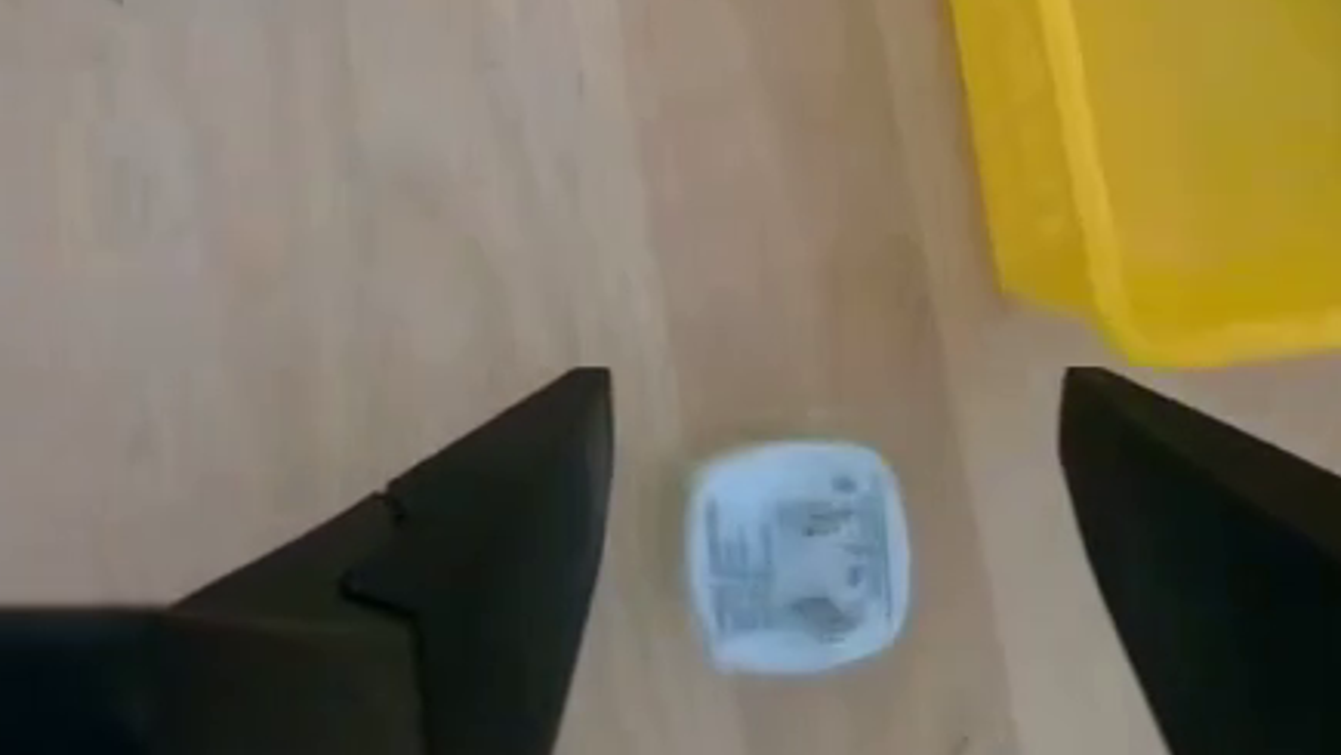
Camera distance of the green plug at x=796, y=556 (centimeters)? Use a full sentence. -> The z-distance from the camera to the green plug at x=796, y=556 is 14.9 cm.
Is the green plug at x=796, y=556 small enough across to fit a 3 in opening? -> Yes
